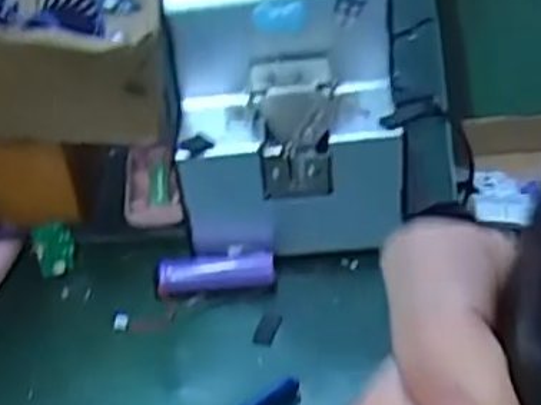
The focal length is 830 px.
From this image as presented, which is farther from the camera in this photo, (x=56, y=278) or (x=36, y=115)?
(x=56, y=278)

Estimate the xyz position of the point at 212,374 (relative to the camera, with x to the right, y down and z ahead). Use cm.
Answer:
(-3.0, 8.9, 42.1)

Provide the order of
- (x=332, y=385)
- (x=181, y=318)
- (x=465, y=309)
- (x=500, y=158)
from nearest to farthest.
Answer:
(x=465, y=309) → (x=332, y=385) → (x=181, y=318) → (x=500, y=158)

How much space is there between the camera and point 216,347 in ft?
1.44

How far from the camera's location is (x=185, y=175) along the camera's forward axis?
452 mm

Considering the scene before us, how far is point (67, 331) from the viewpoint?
1.499 ft

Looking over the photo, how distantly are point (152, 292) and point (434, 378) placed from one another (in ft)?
1.11

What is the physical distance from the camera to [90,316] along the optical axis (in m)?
0.46

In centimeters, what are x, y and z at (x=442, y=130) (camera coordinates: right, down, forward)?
(12.6, -5.2, 62.4)

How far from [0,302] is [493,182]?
2.312 ft

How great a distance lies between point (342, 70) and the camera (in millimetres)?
475

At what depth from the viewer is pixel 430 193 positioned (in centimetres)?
65.7

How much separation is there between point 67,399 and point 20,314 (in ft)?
0.28

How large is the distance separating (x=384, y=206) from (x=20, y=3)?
0.27m

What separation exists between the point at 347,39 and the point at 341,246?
0.386 ft

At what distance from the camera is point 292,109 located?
0.45 meters

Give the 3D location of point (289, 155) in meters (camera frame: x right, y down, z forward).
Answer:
(0.010, -0.025, 0.451)

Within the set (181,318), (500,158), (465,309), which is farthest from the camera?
(500,158)

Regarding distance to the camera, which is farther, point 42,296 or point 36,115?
point 42,296

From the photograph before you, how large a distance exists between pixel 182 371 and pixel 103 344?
5.0 centimetres

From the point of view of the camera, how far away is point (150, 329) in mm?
452

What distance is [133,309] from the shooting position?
0.46 m

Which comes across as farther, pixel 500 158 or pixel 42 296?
pixel 500 158
